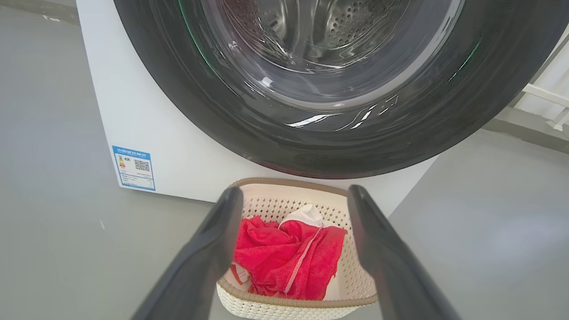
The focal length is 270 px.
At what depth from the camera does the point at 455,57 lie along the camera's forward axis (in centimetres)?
36.8

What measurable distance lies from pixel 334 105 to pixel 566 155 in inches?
64.26

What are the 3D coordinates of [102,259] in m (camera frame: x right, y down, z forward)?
(-0.320, 0.176, 0.471)

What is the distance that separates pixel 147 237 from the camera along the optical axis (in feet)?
1.712

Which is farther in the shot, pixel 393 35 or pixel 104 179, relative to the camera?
pixel 104 179

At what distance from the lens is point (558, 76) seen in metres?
1.210

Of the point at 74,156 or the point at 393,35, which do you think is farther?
the point at 74,156

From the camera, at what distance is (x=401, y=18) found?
38.1cm

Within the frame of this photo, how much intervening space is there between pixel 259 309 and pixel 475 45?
1.626 ft

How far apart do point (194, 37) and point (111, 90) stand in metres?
0.172

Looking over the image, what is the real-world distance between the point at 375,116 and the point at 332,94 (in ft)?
0.260

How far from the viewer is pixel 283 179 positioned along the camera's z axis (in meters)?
0.556

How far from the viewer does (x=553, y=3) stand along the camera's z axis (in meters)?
0.278

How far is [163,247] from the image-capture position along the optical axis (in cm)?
51.8

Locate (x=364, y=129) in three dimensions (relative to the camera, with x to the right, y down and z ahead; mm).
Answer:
(133, -50, 441)

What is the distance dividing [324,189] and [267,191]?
0.120 m

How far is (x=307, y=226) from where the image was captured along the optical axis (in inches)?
19.38

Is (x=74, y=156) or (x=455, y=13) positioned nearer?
(x=455, y=13)

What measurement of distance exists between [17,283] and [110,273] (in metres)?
0.130

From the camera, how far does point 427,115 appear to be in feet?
1.344

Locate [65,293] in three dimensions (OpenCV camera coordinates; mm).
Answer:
(-350, 213, 420)
